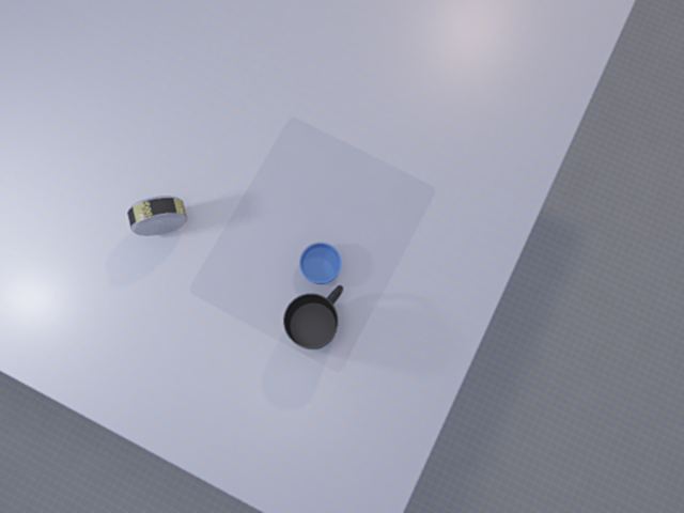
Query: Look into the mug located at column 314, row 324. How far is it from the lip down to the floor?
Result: 7 centimetres.
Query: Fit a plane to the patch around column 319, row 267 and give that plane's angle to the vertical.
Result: 90 degrees.
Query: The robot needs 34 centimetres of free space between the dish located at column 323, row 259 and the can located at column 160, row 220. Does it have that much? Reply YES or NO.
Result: NO.
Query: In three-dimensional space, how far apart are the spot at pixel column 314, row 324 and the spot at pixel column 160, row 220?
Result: 28 centimetres.
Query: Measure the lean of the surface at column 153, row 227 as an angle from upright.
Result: 0 degrees.
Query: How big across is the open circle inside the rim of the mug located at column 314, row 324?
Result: 8 centimetres.
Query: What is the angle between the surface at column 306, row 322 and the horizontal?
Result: 0 degrees.
